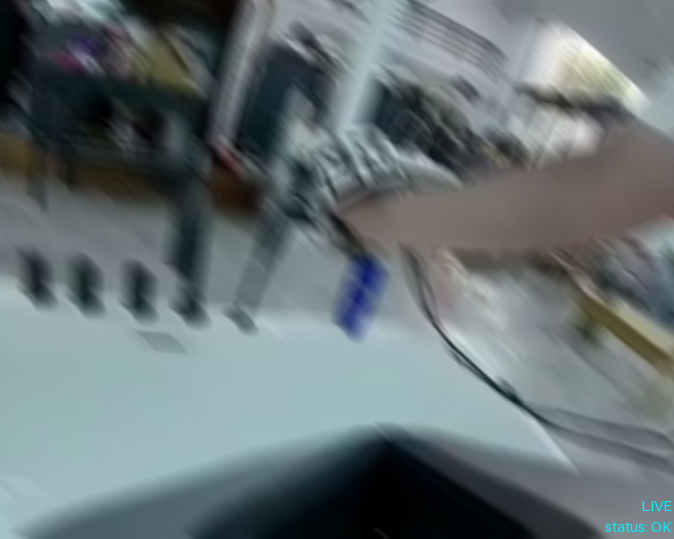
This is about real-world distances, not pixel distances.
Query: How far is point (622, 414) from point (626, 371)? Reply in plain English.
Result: Roughly 0.78 m in a straight line.
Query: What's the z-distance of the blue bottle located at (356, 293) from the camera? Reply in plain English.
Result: I'd estimate 0.79 m.
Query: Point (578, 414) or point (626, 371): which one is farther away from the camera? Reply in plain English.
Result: Point (626, 371) sits farther back.
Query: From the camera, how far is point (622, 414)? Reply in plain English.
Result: I'd say 1.84 m.
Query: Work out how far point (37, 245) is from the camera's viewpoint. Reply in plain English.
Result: It's roughly 1.68 m from the lens.
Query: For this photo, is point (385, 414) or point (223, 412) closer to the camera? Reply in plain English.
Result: It's point (223, 412).
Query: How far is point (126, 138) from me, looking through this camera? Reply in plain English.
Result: The depth is 2.28 m.
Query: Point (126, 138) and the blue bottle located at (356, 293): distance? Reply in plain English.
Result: approx 2.32 m
